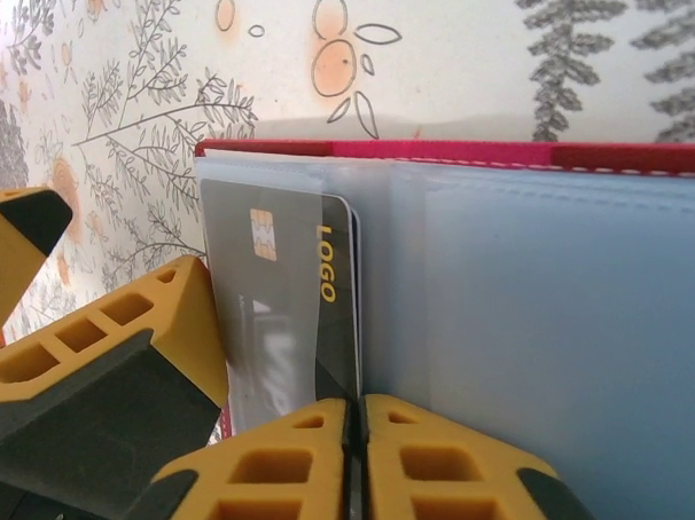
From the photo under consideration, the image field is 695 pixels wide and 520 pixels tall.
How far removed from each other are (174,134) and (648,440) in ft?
0.475

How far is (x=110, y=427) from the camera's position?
96 millimetres

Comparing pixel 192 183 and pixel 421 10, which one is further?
pixel 192 183

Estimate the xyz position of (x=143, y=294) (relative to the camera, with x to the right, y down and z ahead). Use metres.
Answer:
(-0.052, 0.009, 0.115)

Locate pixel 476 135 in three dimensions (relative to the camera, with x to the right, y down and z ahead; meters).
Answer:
(0.021, -0.020, 0.074)

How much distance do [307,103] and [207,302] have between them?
0.204 feet

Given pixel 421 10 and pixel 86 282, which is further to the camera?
pixel 86 282

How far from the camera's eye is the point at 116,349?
0.098 metres

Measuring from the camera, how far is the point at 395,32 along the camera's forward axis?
0.081 metres

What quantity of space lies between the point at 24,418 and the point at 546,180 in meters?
0.098

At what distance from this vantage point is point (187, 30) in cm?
12.9

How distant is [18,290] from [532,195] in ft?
0.661

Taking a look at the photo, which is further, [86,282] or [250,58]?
[86,282]

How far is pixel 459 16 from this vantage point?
7.2 centimetres

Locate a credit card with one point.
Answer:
(286,314)

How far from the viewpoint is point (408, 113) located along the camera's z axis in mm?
82

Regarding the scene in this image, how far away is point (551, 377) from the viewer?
0.230 feet

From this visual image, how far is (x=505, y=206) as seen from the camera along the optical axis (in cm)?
6.9
